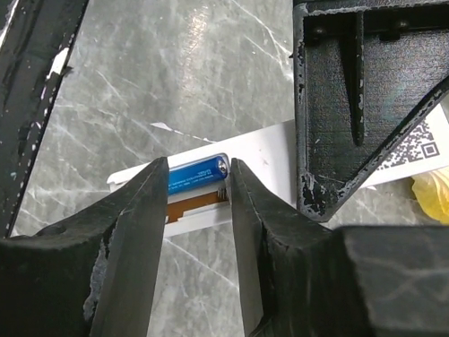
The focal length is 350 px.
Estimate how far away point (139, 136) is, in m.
0.393
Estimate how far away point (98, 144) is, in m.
0.378
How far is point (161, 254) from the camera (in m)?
0.388
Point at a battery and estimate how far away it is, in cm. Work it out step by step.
Location: (200, 174)
Opposite edges: (193, 164), (200, 186)
Size in pixels = sqrt((200 - 193)**2 + (186 - 164)**2) = 23 px
Actual size ~ 1.0 cm
Distance from the camera = focal length * actual size / size in pixels = 350 * 1.0 / 23 = 15.2 cm
